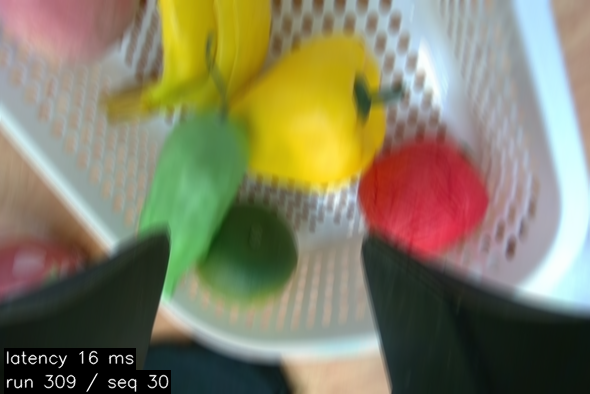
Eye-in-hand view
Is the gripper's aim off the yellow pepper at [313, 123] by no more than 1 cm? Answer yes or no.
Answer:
no
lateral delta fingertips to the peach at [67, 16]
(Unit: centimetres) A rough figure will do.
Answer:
10 cm left
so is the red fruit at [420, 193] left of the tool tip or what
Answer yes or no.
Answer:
no
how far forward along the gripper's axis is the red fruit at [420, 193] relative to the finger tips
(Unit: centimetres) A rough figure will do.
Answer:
3 cm
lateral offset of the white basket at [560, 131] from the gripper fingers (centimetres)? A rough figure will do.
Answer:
11 cm right
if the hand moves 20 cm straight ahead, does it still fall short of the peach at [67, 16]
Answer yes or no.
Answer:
no
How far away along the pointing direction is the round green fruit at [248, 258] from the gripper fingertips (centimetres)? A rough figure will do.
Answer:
2 cm
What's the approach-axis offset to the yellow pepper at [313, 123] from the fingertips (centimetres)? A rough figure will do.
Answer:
4 cm
